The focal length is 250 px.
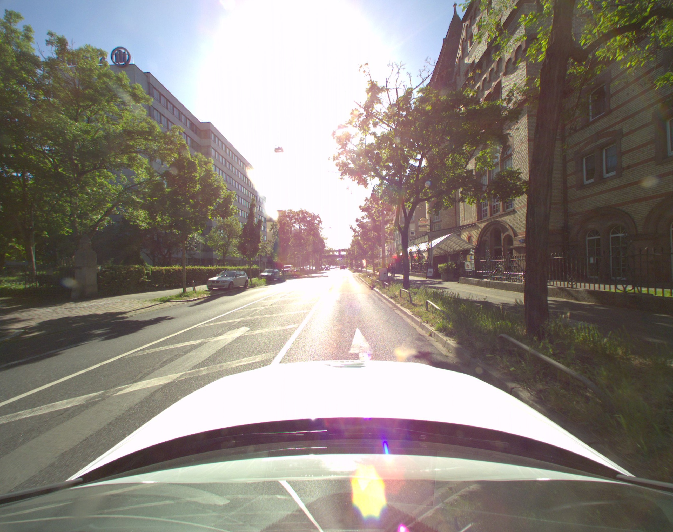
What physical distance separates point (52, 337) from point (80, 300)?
7847mm

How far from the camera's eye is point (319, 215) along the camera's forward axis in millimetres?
54289

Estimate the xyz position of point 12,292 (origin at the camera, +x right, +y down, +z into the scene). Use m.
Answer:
(-17.19, 1.45, 13.18)

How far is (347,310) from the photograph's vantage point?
28.9 ft

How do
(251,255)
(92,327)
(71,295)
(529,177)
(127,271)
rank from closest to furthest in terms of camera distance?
1. (529,177)
2. (92,327)
3. (71,295)
4. (127,271)
5. (251,255)

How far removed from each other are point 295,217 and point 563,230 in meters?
46.0

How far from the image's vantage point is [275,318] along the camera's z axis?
7470 mm

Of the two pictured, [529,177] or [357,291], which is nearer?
[529,177]

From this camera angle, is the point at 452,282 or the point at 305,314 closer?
the point at 305,314

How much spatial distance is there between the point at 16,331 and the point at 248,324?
6.23 meters

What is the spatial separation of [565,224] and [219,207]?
790 inches

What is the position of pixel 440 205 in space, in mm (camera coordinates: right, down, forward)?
(5116, -2976, 12943)

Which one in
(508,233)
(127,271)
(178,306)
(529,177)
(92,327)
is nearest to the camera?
(529,177)

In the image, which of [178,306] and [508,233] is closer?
[178,306]

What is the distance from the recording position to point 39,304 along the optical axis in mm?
10898

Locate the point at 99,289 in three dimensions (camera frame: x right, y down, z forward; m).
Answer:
(-13.07, 1.34, 13.60)

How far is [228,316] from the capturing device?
8030 mm

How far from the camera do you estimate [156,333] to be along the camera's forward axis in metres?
6.08

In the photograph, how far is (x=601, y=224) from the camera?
1273 centimetres

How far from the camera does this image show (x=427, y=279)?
757 inches

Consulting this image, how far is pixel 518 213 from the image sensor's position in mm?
15605

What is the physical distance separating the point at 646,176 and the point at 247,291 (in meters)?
21.5

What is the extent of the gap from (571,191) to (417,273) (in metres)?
12.3
